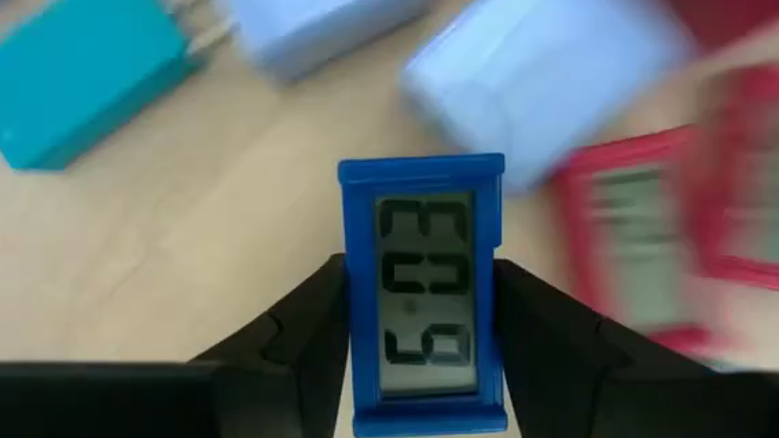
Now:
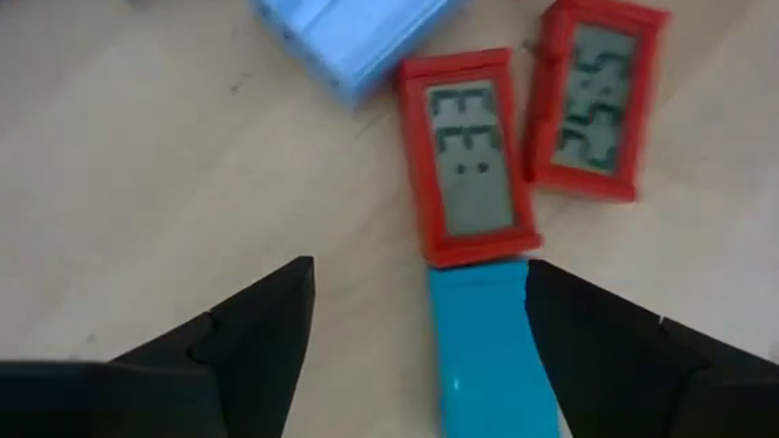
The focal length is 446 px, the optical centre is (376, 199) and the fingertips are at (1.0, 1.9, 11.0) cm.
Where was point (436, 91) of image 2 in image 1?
[600, 179]
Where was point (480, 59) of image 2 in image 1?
[657, 141]
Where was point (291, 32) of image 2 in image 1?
[454, 126]
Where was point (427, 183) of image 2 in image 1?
[585, 273]
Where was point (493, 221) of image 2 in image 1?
[659, 314]
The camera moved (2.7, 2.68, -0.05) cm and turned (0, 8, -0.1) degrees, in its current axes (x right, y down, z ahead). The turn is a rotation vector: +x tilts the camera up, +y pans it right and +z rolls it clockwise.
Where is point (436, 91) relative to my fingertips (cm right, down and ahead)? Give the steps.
Same point in image 1: (600, 179)
Lens distortion: small
Without the rotation = (600, 179) rotated by (0, -8, 0.1) degrees = (527, 180)
Disparity in x = 527 - 436 = 91 px
Pixels from centre = 527 - 376 = 151 px
Depth = (focal length * move right - pixels from centre * move ahead) / disparity = (446 * 2.7 - 151 * (-0.05)) / 91 = (1204.2 - (-7.55)) / 91 = 1211.75 / 91 = 13.3 cm
Right of the camera = (x - centre x) * depth / focal length = (436 - 376) * 13.3 / 446 = 1.8 cm
Down from the camera = (y - centre y) * depth / focal length = (91 - 199) * 13.3 / 446 = -3.2 cm
From the fingertips = (right, down, depth) - fingertips = (1.8, -3.2, 13.3) - (1.0, 1.9, 11.0) = (0.8, -5.1, 2.3) cm
Between the fingers? no
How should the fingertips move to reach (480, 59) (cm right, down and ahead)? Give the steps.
Same point in image 1: (657, 141)
Lens distortion: small
Without the rotation = (657, 141) rotated by (0, -8, 0.1) degrees = (577, 146)
Disparity in x = 577 - 480 = 97 px
Pixels from centre = 577 - 376 = 201 px
Depth = (focal length * move right - pixels from centre * move ahead) / disparity = (446 * 2.7 - 201 * (-0.05)) / 97 = (1204.2 - (-10.05)) / 97 = 1214.25 / 97 = 12.5 cm
Right of the camera = (x - centre x) * depth / focal length = (480 - 376) * 12.5 / 446 = 2.9 cm
Down from the camera = (y - centre y) * depth / focal length = (59 - 199) * 12.5 / 446 = -3.9 cm
From the fingertips = (right, down, depth) - fingertips = (2.9, -3.9, 12.5) - (1.0, 1.9, 11.0) = (1.9, -5.8, 1.5) cm
Between the fingers? no
